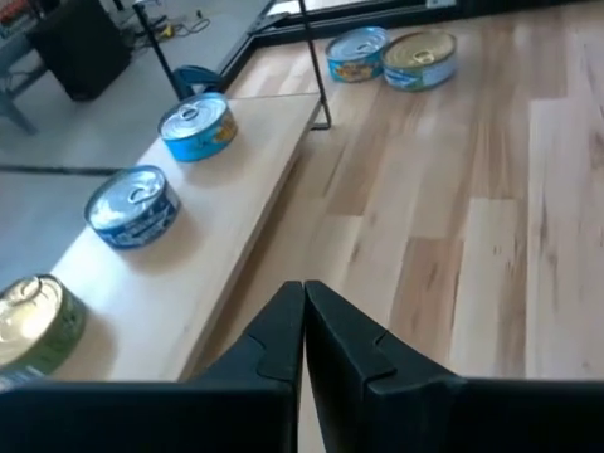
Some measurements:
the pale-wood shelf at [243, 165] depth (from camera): 16.3 in
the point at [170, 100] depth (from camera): 107.4 in
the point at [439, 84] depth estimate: 19.4 in
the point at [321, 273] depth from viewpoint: 14.0 in
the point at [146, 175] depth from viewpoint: 15.3 in
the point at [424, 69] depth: 18.9 in
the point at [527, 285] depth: 11.9 in
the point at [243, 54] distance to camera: 27.1 in
